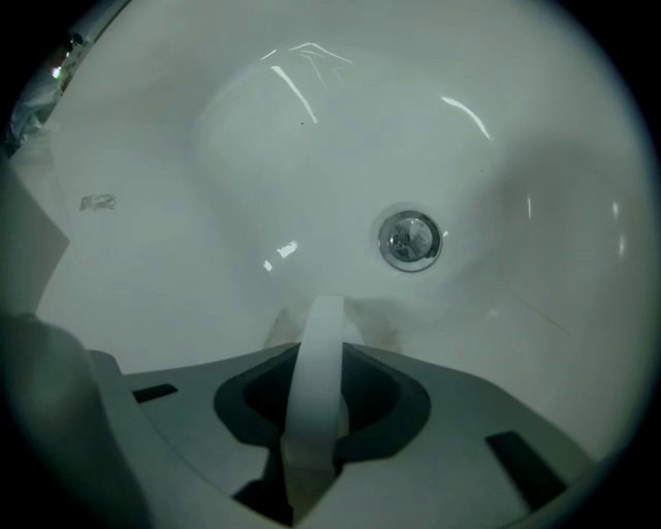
the spot at pixel (465,319) or the spot at pixel (288,179) nearer to camera Answer: spot at pixel (465,319)
What's the camera depth reading for the spot at pixel (451,156)? Use centimetres. Answer: 13.7
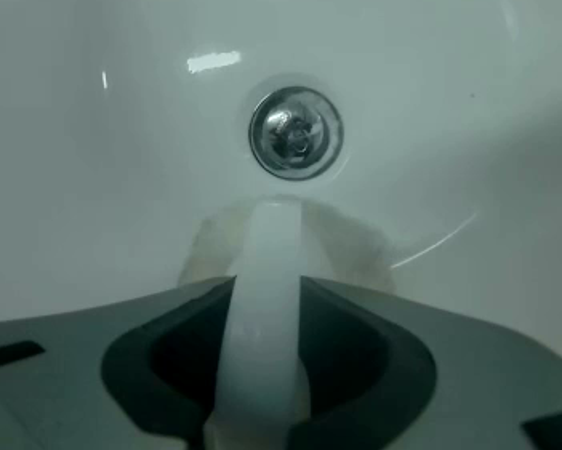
What's the camera depth reading for the spot at pixel (258,173)? Use centimetres. Answer: 17.0
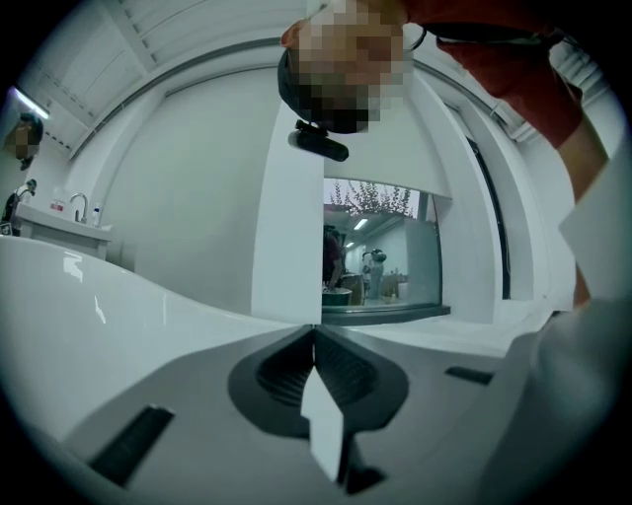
What's the camera depth reading for the spot at pixel (409,256)? Use centimetres. Answer: 90.6
